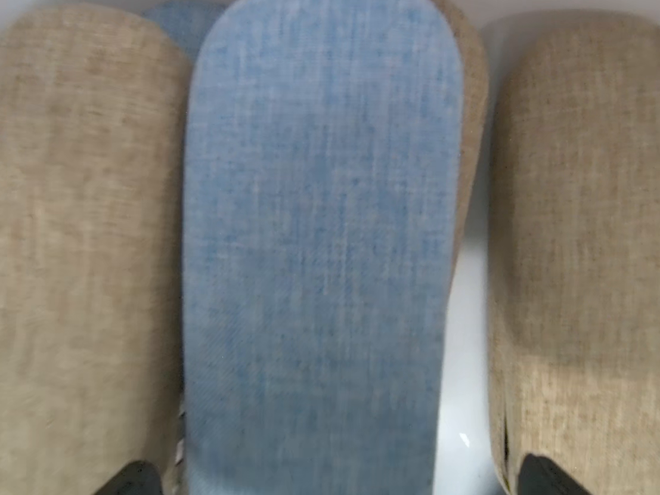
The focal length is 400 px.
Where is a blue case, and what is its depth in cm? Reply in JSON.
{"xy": [316, 241], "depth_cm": 7.8}
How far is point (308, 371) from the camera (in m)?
0.082
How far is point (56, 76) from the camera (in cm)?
8.6
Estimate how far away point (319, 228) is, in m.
0.078
